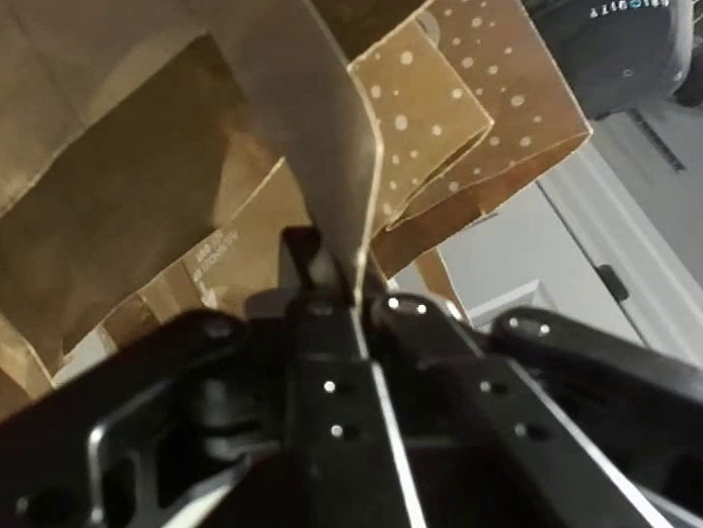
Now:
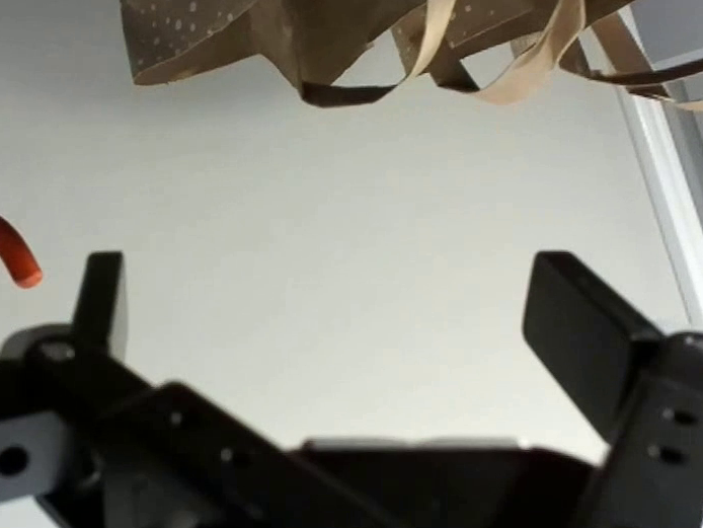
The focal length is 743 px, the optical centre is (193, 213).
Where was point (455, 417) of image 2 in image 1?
out of view
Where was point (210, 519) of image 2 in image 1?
on the gripper
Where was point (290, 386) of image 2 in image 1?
out of view
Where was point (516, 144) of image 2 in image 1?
hidden
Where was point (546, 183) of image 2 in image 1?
hidden
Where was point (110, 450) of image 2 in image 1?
on the gripper
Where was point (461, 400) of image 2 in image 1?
out of view
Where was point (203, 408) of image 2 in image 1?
on the gripper
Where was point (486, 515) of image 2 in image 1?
on the gripper
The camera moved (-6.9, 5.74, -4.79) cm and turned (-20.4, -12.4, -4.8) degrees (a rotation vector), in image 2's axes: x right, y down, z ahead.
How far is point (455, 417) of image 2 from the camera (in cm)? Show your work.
In image 1: out of view, so can't triangulate
Depth ≈ 77.9 cm
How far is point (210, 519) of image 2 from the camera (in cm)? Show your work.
In image 1: it moves with the camera, so can't triangulate
Depth ≈ 8.0 cm
